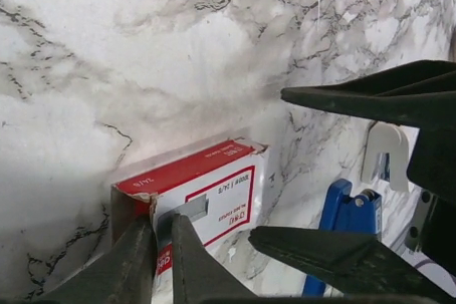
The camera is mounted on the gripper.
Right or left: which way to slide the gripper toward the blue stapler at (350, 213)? Pretty sure it's right.
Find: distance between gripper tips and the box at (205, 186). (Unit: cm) 2.2 cm in a straight line.
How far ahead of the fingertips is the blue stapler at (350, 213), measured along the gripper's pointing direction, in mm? Around 103 mm to go.
